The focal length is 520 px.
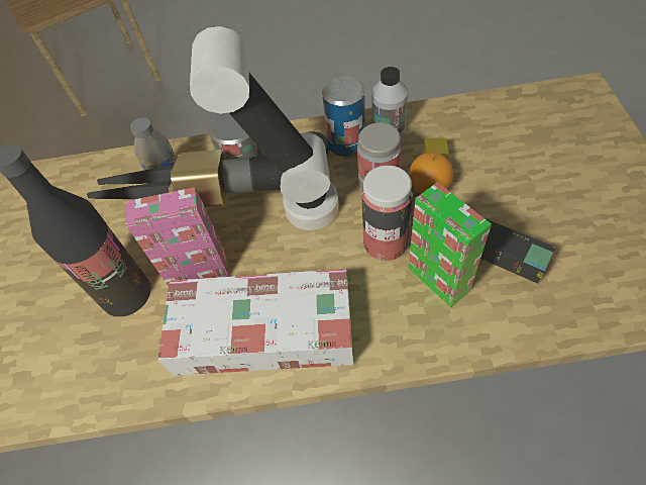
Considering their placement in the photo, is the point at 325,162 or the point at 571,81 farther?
the point at 571,81

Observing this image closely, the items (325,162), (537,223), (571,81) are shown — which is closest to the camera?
(325,162)

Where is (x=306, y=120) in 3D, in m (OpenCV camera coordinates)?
(-0.030, -0.222, 0.943)

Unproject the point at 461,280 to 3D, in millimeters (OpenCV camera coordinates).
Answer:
(177, 48, 660)

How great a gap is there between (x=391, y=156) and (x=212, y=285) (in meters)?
0.316

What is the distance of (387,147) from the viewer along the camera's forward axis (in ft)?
2.452

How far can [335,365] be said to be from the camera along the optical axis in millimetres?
682

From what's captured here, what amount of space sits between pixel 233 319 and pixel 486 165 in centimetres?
48.2

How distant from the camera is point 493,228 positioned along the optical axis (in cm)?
73.7

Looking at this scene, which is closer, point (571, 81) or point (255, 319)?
point (255, 319)

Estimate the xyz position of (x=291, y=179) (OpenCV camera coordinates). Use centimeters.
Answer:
(-4.4, -8.7, 71.1)

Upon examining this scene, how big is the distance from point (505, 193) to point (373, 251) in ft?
0.791

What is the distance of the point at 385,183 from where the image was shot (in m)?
0.662

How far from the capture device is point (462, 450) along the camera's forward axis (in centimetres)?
146.7

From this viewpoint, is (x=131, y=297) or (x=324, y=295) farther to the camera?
(x=131, y=297)

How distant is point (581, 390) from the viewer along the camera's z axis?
60.21 inches

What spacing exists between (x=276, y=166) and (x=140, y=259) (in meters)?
0.271

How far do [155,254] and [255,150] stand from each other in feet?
0.770

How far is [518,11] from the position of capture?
2.544m

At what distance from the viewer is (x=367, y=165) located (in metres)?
0.772

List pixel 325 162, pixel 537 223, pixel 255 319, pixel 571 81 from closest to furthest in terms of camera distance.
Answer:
pixel 255 319 → pixel 325 162 → pixel 537 223 → pixel 571 81

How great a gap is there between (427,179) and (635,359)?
47.28 inches

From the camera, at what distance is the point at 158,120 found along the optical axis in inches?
91.81
